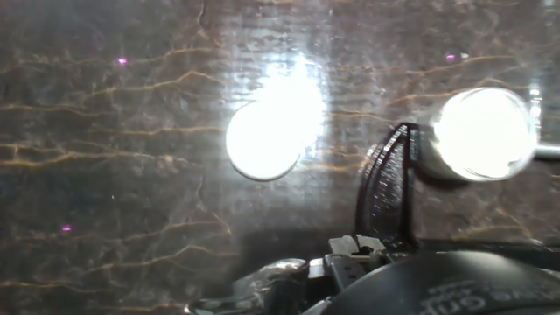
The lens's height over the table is 34cm.
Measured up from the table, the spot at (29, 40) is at 0cm.
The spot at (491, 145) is 7cm above the table.
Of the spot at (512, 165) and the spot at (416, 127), the spot at (512, 165) is higher.
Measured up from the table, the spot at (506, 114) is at 7cm.
